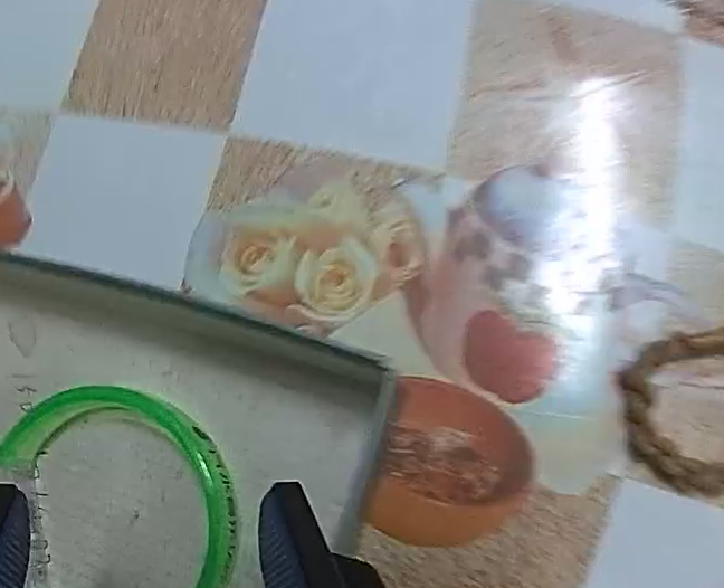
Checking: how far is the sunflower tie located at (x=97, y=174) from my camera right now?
not in this picture
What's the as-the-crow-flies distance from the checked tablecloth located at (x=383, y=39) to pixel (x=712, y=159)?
10.4 centimetres
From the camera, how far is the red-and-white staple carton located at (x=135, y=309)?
no red-and-white staple carton in view
